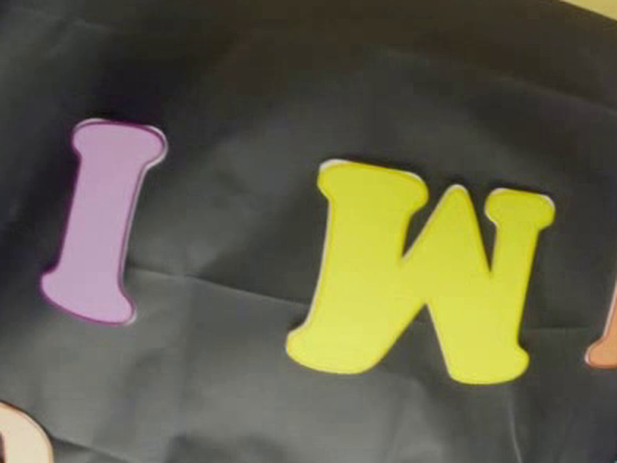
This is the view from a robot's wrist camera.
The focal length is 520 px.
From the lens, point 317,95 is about 69.3 centimetres away.
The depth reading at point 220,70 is 69.9 centimetres.
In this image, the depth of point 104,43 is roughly 70.8 centimetres.
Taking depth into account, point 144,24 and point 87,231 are 36.3 centimetres apart.
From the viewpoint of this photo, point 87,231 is 70.3 centimetres away.
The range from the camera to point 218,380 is 71.8 centimetres.
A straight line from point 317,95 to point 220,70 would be 14.8 centimetres long.
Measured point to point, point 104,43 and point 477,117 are 57.9 centimetres apart.
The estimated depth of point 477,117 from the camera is 70.2 centimetres.
